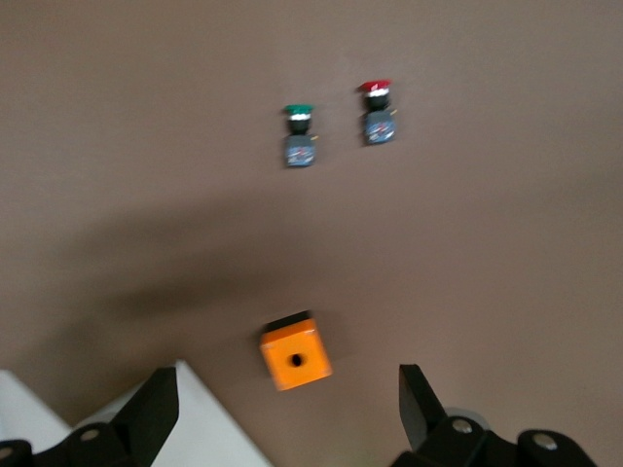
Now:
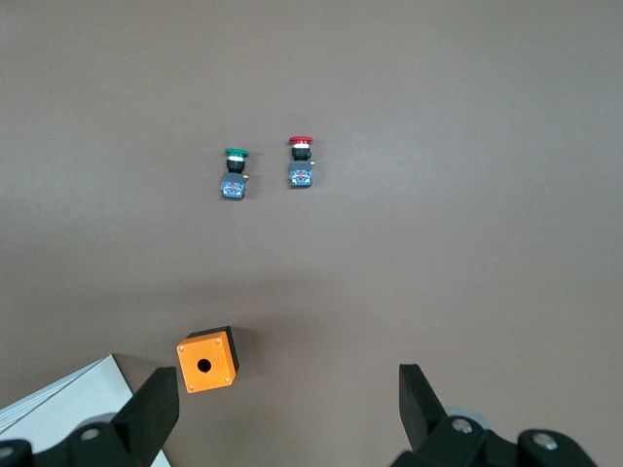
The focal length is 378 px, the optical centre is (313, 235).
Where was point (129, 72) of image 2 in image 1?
[146, 14]
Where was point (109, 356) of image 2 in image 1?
[179, 361]
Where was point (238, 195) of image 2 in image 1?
[308, 161]
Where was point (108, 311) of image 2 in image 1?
[168, 313]
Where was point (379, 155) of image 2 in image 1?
[469, 93]
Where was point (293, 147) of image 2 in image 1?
[368, 95]
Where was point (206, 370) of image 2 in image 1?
[299, 364]
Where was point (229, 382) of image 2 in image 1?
[325, 374]
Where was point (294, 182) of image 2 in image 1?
[373, 139]
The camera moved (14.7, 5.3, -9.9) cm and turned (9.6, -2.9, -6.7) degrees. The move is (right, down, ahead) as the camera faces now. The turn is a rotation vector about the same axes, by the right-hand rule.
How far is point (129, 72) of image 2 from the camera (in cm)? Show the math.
Match in image 1: (146, 14)
Lens distortion: small
Corrected for the turn = (146, 14) rotated by (-9.6, 2.9, 6.7) degrees = (201, 80)
Parallax in x = 201 - 129 = 72 px
Pixels from centre = 201 - 313 = -112 px
Depth = (focal length × move right - pixels from centre × move ahead) / parallax = (378 × 14.7 - (-112) × (-9.9)) / 72 = (5556.6 - 1108.8) / 72 = 4447.8 / 72 = 61.8 cm
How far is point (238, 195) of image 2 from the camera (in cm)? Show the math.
Match in image 1: (308, 161)
Lens distortion: small
Corrected for the turn = (308, 161) rotated by (-9.6, 2.9, 6.7) degrees = (332, 226)
Parallax in x = 332 - 238 = 94 px
Pixels from centre = 332 - 313 = 19 px
Depth = (focal length × move right - pixels from centre × move ahead) / parallax = (378 × 14.7 - 19 × (-9.9)) / 94 = (5556.6 - (-188.1)) / 94 = 5744.7 / 94 = 61.1 cm
